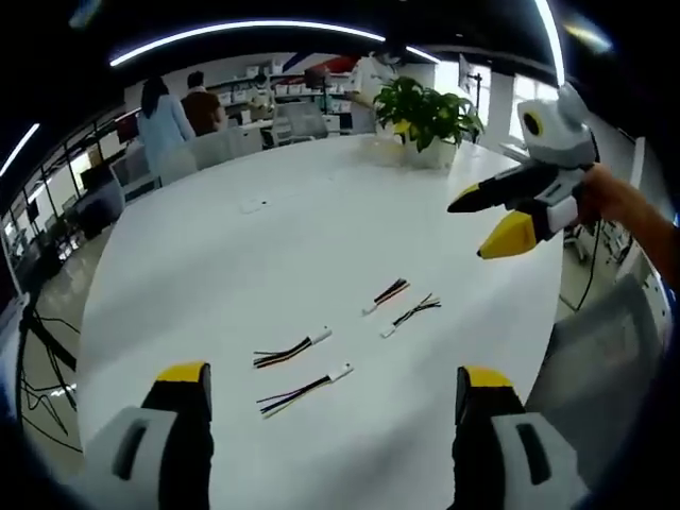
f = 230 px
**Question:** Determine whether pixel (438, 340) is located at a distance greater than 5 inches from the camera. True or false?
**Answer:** True

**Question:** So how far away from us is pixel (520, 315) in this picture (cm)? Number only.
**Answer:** 24.0

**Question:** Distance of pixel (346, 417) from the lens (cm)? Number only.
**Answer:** 17.0

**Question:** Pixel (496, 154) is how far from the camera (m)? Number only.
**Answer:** 1.217

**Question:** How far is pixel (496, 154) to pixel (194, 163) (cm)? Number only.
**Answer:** 191.2

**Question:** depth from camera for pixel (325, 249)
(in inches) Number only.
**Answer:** 13.9

